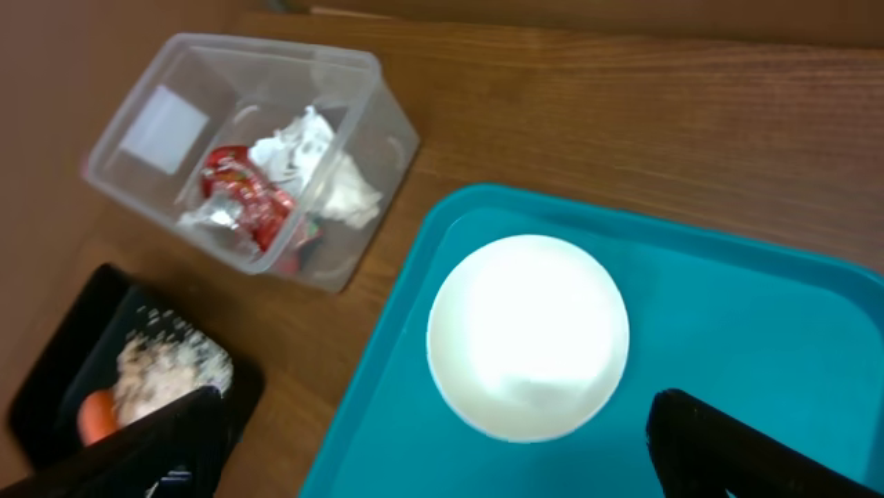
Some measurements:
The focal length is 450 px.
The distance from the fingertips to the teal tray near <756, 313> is 24.6 centimeters.
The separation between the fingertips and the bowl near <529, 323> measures 19.4 centimeters.
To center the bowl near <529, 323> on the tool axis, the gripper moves 5.6 centimeters to the right and 8.8 centimeters down.
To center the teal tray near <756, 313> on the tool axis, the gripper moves 18.3 centimeters to the right and 7.0 centimeters down.
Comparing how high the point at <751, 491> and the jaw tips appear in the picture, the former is lower.
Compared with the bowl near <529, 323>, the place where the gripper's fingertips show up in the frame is lower.
